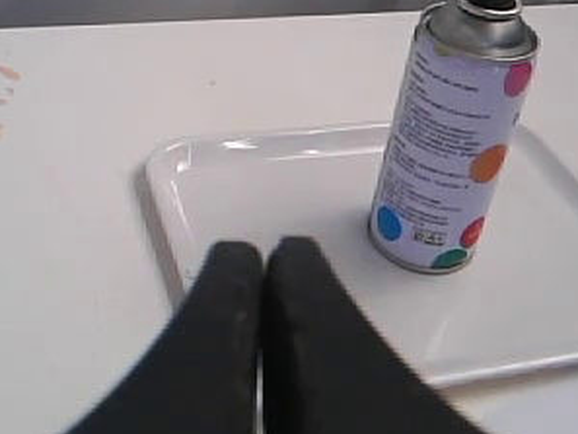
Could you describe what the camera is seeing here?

A metal can with a pale lavender label and colorful dots stands on a white tray with a raised rim. The tray rests on a light surface, and the dark, blurry gripper fingers reach in from the bottom of the view.

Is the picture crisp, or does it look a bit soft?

A bit soft and low-resolution.

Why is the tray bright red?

It isn't red; the tray is white.

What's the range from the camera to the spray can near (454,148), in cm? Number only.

48.9

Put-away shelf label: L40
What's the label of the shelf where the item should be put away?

L40

